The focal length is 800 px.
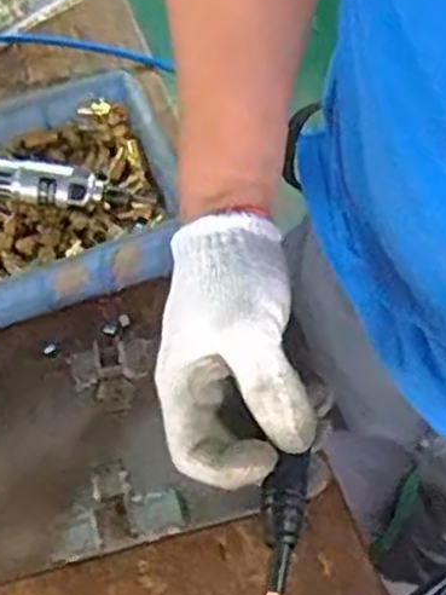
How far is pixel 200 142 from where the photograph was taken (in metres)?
0.432

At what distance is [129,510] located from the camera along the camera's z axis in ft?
2.028

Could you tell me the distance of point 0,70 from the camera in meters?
0.912

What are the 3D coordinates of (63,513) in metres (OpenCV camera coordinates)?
(-0.127, 0.172, 0.629)

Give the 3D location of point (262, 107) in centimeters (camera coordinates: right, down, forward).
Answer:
(2.2, -10.4, 43.7)

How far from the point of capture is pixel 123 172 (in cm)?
75.9

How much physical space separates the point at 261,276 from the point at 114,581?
1.081 ft

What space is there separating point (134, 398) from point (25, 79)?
1.429 ft

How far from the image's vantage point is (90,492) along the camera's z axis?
633mm

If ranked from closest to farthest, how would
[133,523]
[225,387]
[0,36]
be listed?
[225,387]
[133,523]
[0,36]

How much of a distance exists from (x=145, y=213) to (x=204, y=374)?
35.0cm

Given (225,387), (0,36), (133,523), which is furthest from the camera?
(0,36)

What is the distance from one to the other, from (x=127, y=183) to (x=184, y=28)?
31.8cm

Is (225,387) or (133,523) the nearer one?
(225,387)

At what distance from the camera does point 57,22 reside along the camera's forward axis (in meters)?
0.939

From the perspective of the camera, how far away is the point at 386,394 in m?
0.638

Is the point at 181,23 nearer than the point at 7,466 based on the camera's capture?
Yes

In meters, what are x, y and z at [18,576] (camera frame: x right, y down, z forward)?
(-0.159, 0.217, 0.613)

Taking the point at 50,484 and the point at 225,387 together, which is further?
the point at 50,484

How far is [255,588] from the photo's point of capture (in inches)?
24.41

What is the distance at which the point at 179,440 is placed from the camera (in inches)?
15.77

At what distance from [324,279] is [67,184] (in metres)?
0.249

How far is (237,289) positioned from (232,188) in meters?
0.066
